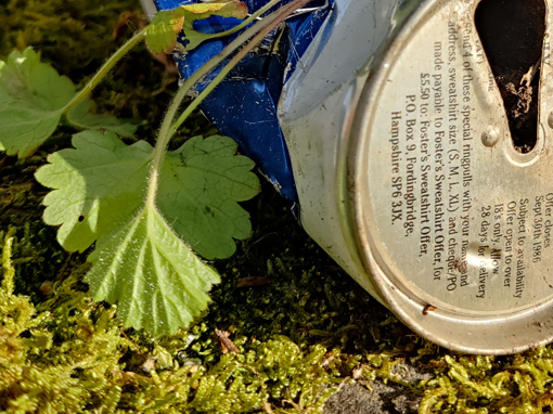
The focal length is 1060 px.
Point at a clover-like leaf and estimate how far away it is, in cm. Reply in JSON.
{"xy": [145, 231], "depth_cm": 19.3}
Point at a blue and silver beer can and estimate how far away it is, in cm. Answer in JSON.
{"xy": [460, 126], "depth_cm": 18.7}
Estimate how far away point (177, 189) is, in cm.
20.1
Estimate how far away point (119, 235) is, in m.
0.193
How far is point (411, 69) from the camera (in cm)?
18.1
